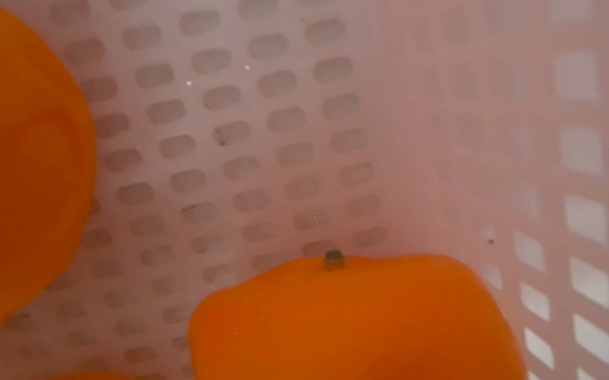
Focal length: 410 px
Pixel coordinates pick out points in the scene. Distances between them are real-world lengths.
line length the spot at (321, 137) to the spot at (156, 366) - 3.6 inches
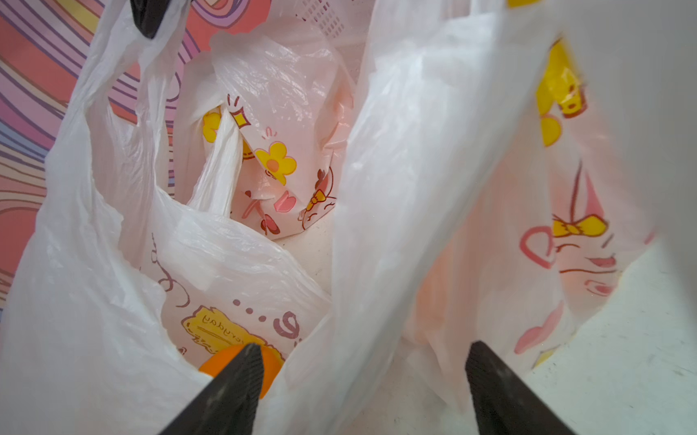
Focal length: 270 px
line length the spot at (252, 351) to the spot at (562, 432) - 3.3 inches
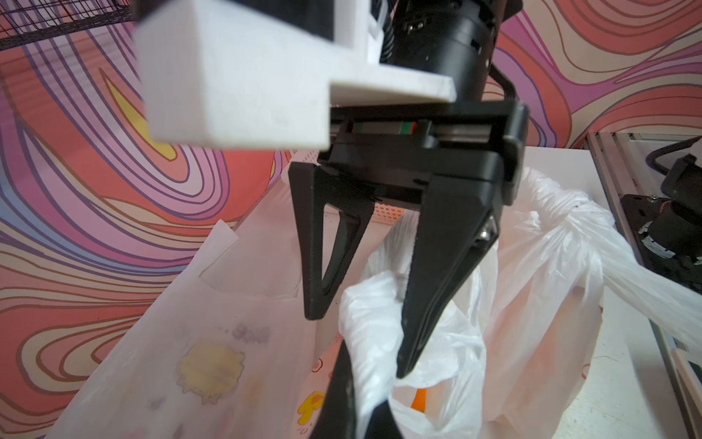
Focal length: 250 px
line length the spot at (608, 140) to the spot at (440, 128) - 27.7 inches
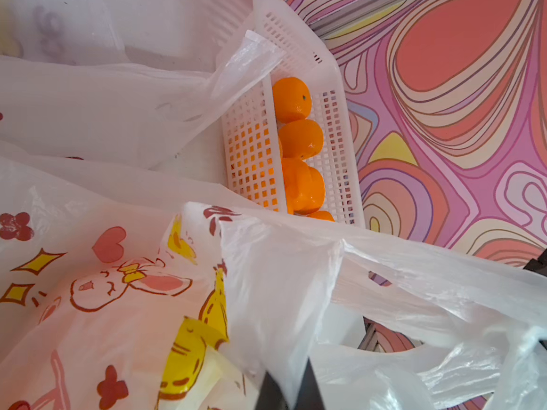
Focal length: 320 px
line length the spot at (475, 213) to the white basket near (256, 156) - 21.7 inches
